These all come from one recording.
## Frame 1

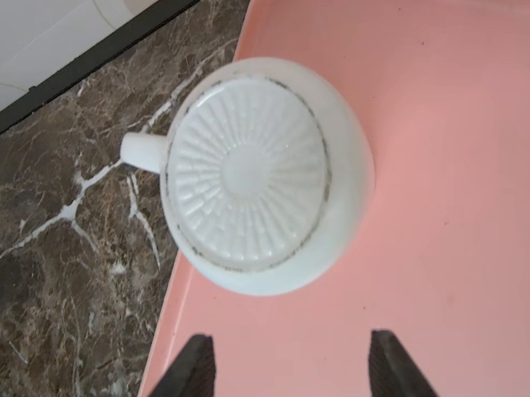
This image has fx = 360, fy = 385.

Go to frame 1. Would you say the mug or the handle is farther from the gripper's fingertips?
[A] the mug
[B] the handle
[B]
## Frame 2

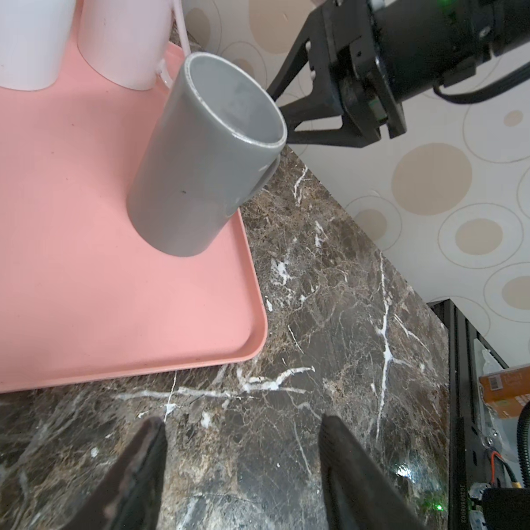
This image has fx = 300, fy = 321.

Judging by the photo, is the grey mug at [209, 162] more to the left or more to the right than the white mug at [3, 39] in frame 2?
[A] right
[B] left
[A]
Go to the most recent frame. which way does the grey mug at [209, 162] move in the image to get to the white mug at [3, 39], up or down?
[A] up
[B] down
[A]
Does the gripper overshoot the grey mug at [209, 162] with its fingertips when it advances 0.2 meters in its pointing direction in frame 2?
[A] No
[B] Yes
[B]
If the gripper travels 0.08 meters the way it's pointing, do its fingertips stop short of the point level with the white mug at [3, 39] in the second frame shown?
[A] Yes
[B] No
[A]
